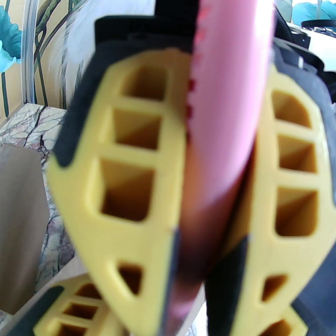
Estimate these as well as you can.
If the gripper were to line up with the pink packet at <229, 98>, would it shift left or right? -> I'd say right.
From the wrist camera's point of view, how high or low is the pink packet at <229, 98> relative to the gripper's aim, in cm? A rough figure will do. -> Around 8 cm up, I think.
